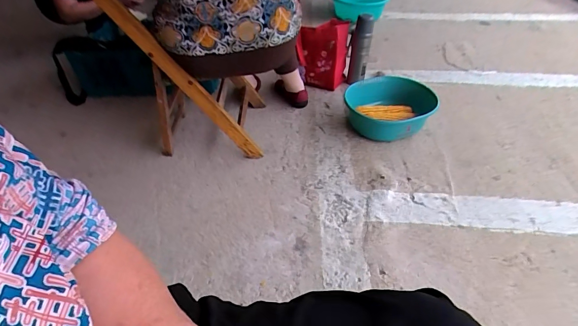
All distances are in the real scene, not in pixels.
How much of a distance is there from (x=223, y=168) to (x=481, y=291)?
818mm

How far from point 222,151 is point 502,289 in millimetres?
915

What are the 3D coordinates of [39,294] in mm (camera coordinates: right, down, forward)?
(-134, 71, 183)

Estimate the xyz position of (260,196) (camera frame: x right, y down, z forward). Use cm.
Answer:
(-8.6, 10.2, 103.5)

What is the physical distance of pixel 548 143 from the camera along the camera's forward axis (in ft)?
3.847

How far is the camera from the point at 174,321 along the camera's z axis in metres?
0.247

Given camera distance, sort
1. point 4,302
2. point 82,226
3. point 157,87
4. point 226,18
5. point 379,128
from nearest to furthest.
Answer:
1. point 4,302
2. point 82,226
3. point 226,18
4. point 157,87
5. point 379,128

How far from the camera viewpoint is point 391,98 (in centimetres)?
129.5

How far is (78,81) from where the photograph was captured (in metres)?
1.597

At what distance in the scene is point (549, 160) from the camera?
1.101 metres

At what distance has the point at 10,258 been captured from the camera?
7.22 inches

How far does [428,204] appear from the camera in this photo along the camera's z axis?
978 millimetres

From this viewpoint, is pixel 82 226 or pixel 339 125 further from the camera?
pixel 339 125

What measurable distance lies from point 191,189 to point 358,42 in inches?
37.54

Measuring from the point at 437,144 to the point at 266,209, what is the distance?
66.1 cm

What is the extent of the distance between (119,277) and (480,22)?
2.526 meters

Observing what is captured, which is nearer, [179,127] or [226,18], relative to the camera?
[226,18]

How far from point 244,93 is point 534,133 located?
1093mm

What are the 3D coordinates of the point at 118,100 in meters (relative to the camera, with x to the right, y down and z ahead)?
(-0.813, -0.298, 1.622)

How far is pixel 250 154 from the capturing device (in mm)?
1175

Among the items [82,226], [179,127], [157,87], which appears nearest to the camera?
[82,226]

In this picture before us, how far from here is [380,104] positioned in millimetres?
1296

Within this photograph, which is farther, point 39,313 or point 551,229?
point 551,229
